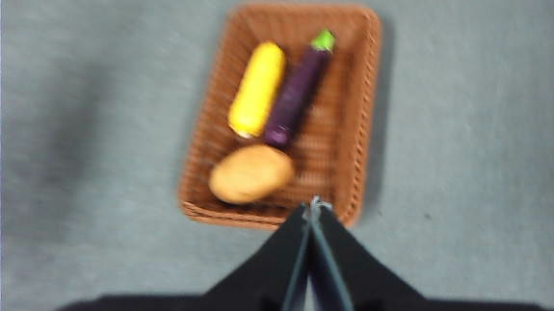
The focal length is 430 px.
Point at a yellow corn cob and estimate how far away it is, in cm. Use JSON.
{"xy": [251, 106], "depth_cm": 51.5}
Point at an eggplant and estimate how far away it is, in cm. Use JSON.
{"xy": [296, 92], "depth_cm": 52.3}
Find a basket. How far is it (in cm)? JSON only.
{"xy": [329, 149], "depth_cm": 53.4}
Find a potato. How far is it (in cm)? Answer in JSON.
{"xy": [253, 171], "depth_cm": 45.9}
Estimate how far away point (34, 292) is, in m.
0.49
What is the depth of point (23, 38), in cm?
65.8
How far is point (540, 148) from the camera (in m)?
0.51
